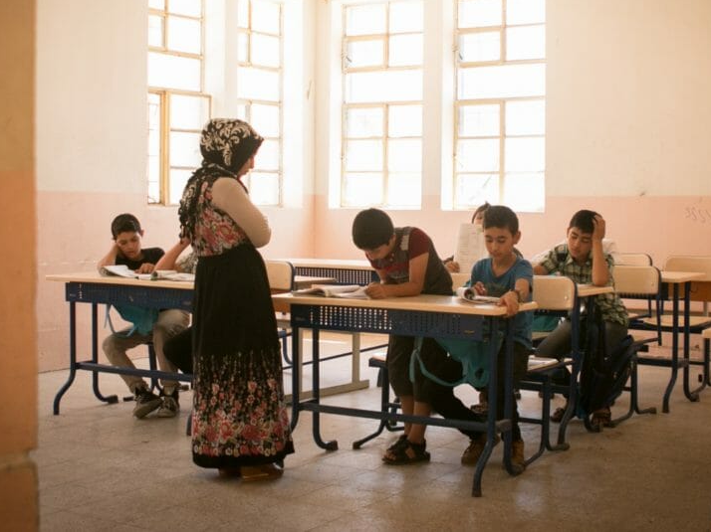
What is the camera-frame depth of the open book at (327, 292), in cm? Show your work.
Edges: (294, 291), (366, 293)
Actual size across the line of sight ~ 33.8 cm
Size in the image = sqrt((366 - 294)**2 + (293 - 291)**2) = 72 px
Focal length ~ 1040 px
Depth = focal length * actual size / size in the image = 1040 * 33.8 / 72 = 488.2 cm
